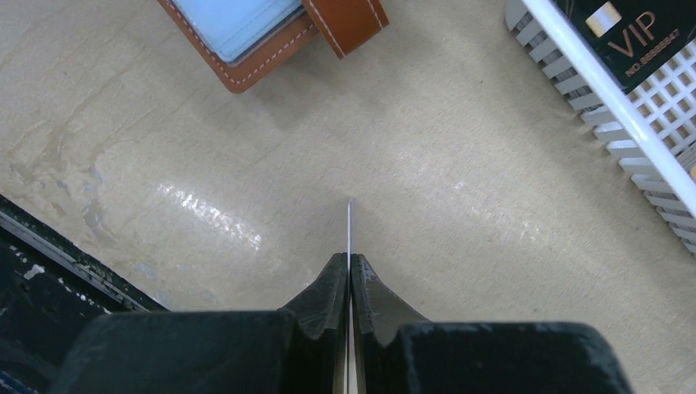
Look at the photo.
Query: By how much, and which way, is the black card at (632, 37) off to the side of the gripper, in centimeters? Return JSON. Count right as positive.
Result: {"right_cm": 10.7}
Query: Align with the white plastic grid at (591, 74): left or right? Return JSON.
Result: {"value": "right"}
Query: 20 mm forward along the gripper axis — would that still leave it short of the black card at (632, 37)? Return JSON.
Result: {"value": true}
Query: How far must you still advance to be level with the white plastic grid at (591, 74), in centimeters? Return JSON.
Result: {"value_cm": 4.0}
